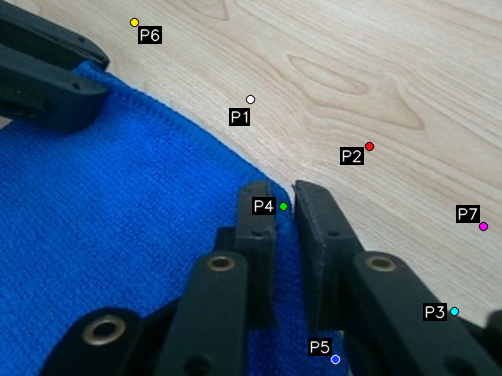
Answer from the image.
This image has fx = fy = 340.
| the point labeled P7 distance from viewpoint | 11 cm |
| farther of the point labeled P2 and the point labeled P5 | the point labeled P2 |
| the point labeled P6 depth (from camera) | 16 cm |
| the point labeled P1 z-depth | 14 cm |
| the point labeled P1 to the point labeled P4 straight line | 6 cm |
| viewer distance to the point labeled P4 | 10 cm |
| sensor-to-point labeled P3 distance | 10 cm |
